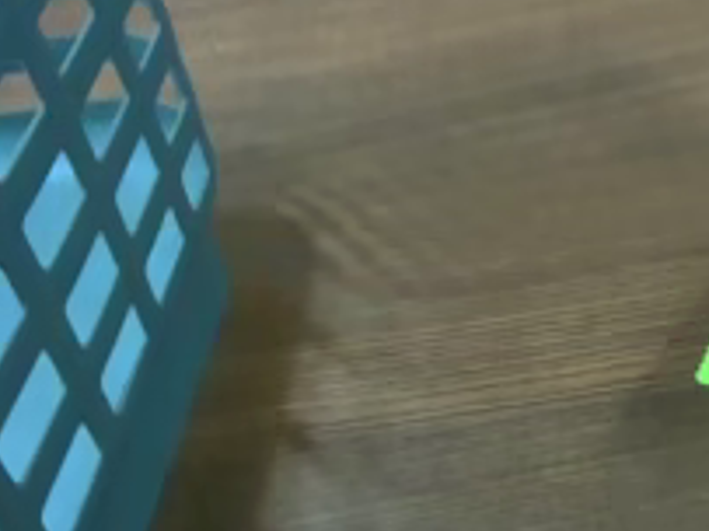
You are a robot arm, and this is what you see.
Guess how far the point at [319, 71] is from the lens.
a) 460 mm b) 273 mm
a
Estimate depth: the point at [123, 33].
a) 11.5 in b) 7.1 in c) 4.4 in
a
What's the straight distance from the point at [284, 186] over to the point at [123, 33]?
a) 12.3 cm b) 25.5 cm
a
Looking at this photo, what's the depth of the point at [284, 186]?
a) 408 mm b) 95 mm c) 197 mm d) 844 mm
a
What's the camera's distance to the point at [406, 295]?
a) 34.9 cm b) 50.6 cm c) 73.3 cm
a
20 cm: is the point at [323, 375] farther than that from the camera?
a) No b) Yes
b
